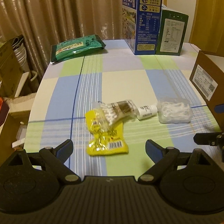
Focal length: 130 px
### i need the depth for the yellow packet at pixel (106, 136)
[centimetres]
25.1 cm

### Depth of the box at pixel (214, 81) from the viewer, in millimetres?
260 mm

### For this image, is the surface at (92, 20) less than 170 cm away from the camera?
yes

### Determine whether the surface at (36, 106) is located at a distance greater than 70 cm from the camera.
no

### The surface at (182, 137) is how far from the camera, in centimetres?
25.5 cm

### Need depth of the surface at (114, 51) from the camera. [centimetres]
48.2 cm

